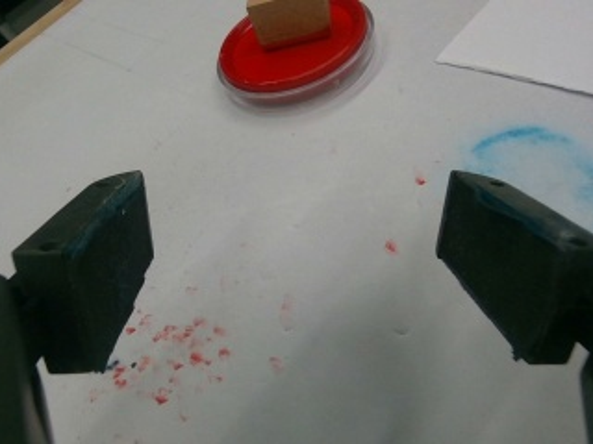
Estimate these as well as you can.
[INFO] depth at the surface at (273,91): 18.3 cm
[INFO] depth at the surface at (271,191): 16.8 cm
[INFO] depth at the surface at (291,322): 13.5 cm
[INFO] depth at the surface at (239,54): 20.5 cm
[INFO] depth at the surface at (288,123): 18.8 cm
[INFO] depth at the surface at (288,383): 12.5 cm
